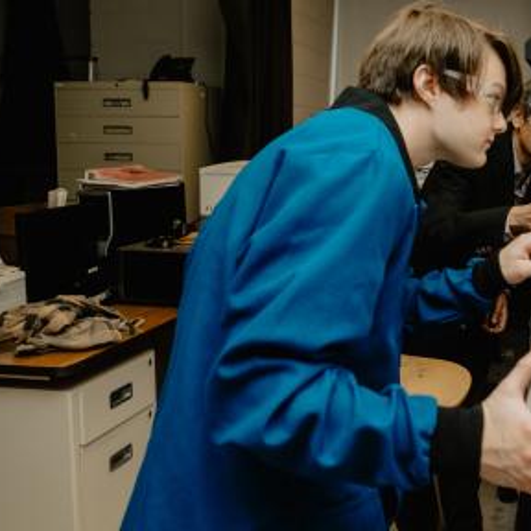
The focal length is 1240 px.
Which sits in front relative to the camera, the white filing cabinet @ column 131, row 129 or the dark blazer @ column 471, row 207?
It's the dark blazer.
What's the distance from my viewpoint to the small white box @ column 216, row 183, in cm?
It's about 423.1 centimetres away.
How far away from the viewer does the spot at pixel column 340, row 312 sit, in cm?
It's roughly 191.3 centimetres from the lens.
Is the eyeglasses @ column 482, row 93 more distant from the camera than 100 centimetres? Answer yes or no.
Yes
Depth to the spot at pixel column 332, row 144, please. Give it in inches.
I'd say 78.0 inches.
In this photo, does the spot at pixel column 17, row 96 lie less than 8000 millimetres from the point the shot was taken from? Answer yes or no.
Yes
